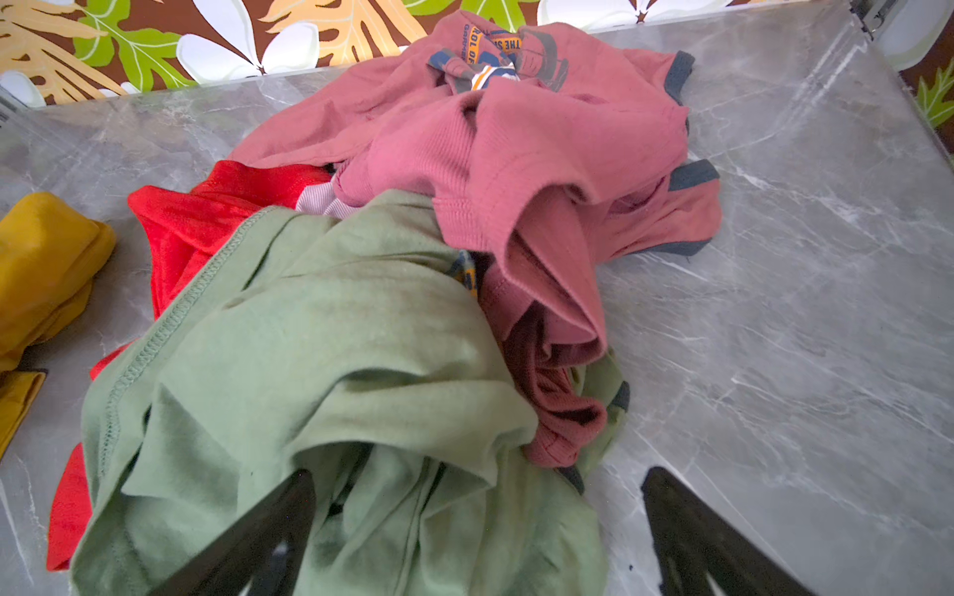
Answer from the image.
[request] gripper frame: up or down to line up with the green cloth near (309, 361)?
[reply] up
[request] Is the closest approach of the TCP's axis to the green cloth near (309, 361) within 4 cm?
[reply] no
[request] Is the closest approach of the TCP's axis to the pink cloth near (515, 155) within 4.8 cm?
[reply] no
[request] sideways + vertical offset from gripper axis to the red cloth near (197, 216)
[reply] 17.6 cm to the left; 3.4 cm up
